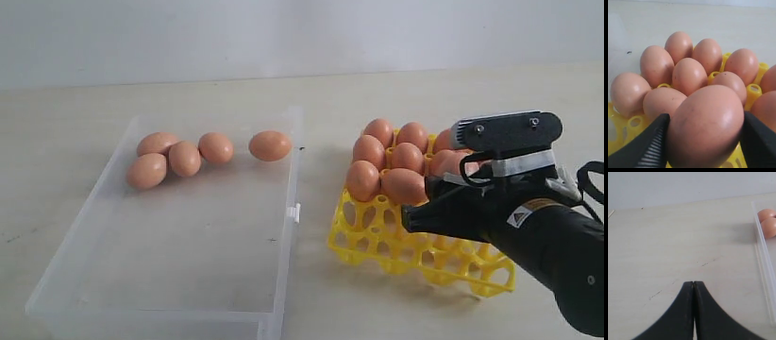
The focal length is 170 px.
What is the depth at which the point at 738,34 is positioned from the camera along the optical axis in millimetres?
364

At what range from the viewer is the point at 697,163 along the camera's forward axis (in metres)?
0.085

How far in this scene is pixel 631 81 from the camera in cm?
18.6

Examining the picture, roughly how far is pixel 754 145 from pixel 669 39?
0.629ft

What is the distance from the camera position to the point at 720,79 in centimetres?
18.1

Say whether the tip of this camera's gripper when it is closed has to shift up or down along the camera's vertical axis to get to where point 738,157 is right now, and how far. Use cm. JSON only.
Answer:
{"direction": "down", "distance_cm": 3.7}

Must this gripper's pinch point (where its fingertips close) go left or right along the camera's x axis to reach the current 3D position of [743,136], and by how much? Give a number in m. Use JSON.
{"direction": "right", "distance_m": 0.023}

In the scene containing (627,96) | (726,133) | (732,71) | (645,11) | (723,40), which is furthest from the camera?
(645,11)

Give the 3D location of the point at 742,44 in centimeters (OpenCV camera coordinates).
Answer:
(10.1, -8.0, 34.1)

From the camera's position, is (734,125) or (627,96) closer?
(734,125)

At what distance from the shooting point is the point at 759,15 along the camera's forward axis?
41.3cm

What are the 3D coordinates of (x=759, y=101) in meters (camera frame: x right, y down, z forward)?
(0.068, 0.017, 0.170)

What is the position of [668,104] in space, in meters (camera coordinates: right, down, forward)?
(-0.022, 0.019, 0.164)

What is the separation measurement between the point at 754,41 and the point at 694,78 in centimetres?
21.0

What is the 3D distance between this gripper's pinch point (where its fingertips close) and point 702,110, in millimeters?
37

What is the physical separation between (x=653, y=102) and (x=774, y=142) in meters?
0.118

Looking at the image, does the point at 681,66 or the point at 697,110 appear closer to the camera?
the point at 697,110

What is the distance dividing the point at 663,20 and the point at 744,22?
0.190 meters

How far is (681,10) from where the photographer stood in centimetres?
43.7

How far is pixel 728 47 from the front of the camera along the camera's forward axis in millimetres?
337

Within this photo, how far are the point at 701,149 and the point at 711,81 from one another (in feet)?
0.439

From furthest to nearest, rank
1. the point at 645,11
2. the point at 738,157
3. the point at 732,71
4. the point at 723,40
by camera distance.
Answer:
the point at 645,11 > the point at 723,40 > the point at 732,71 > the point at 738,157

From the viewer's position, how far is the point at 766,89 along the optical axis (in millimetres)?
200

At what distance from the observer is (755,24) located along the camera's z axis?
0.387 meters

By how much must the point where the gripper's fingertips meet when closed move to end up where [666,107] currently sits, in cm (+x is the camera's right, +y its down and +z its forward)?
(-3.2, -0.7, 4.2)

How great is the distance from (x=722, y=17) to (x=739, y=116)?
1.211ft
